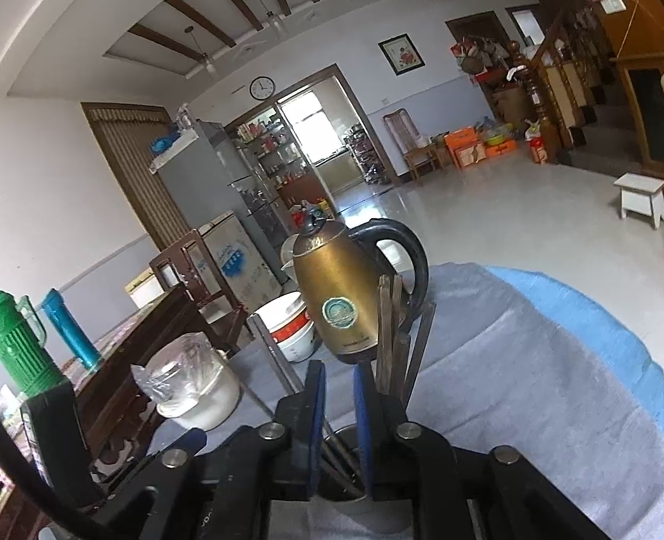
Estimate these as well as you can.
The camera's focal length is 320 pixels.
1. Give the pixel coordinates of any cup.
(372, 511)
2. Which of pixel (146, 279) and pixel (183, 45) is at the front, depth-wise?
Pixel (146, 279).
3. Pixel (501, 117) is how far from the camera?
~384 cm.
